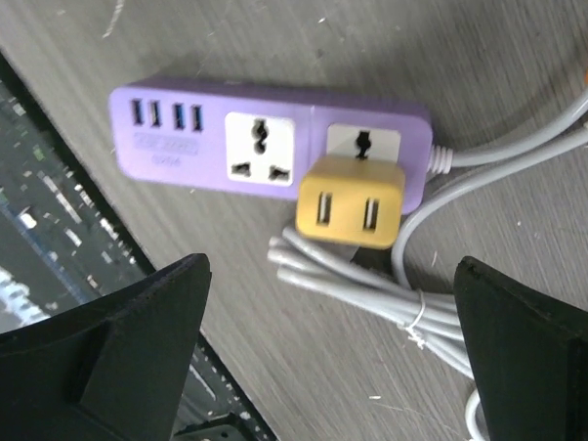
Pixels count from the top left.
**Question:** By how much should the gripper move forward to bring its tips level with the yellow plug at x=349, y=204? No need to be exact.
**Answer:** around 0.02 m

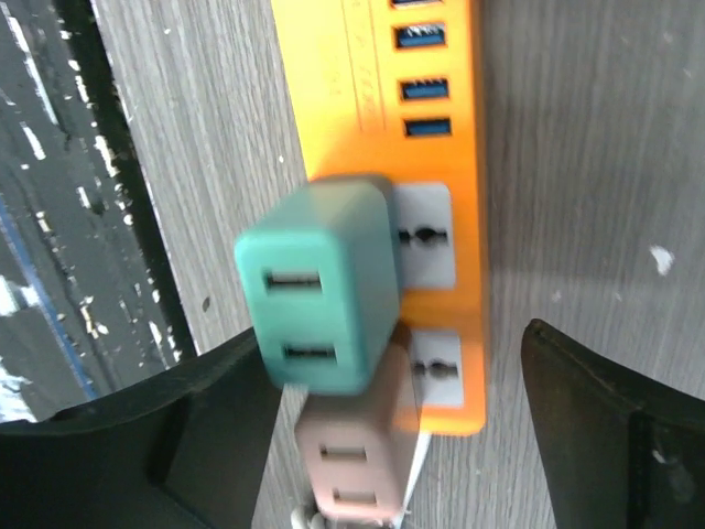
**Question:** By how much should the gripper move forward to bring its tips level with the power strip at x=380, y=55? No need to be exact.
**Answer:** around 0.03 m

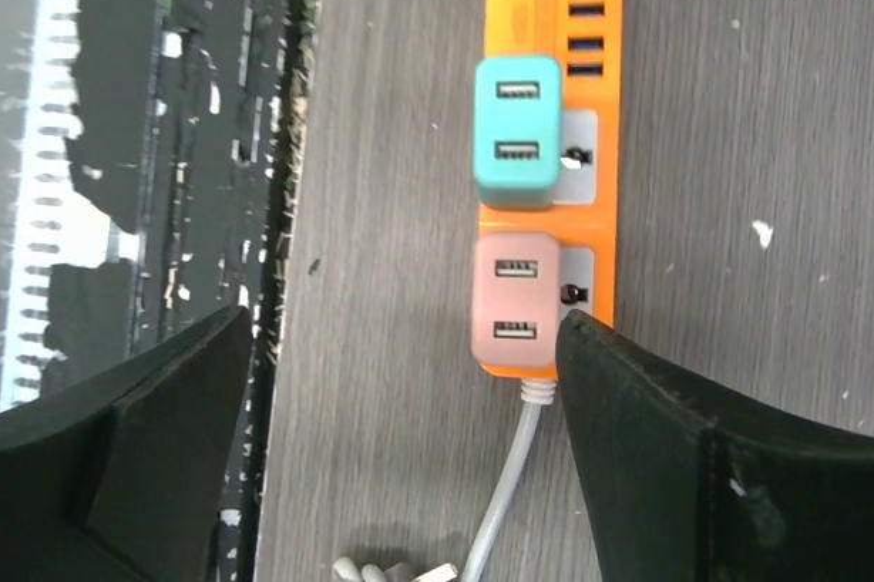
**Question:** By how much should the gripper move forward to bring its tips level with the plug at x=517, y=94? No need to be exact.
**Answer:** around 0.07 m

